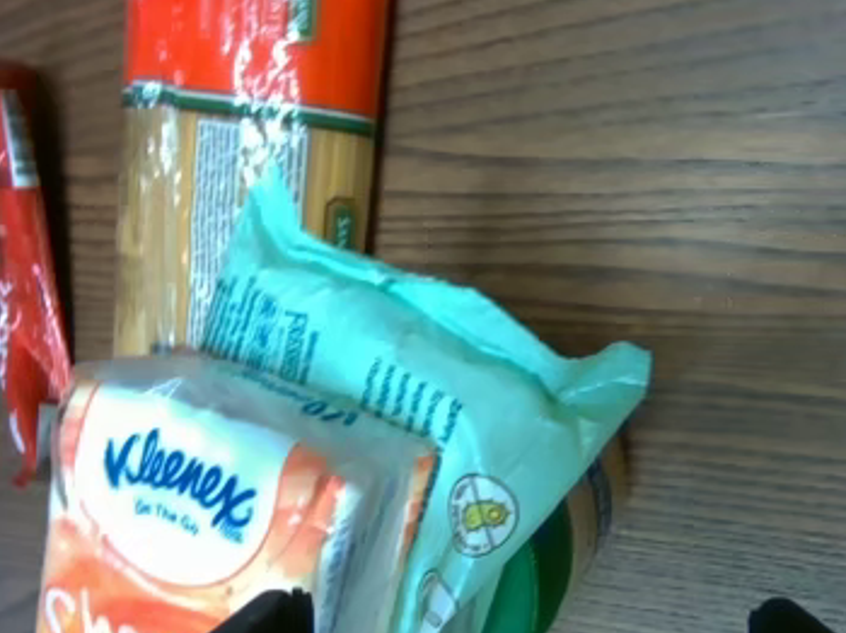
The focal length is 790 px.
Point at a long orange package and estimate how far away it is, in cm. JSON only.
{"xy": [257, 15], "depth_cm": 21.0}
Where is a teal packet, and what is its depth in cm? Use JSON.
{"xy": [363, 329], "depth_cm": 12.8}
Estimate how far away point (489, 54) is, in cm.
22.6
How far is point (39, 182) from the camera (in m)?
0.286
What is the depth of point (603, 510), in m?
0.195
